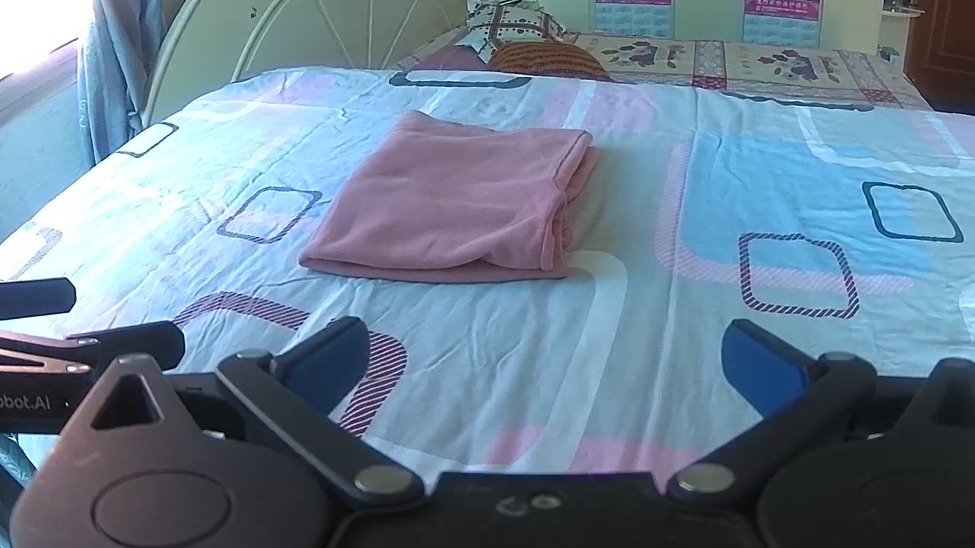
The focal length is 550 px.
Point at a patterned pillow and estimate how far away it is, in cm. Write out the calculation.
Location: (493, 23)
Edges: (468, 29), (567, 35)
Size in the image = √((567 - 468)² + (35 - 29)²) = 99 px
Physical size ≈ 37.6 cm
Distance = focal length · physical size / size in the image = 550 · 37.6 / 99 = 208.9 cm
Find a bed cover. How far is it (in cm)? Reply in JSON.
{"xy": [908, 241], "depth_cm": 45.9}
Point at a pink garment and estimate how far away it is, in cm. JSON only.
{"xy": [449, 201], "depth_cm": 50.8}
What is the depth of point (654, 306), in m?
0.421
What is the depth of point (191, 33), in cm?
102.6
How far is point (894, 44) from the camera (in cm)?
257.9
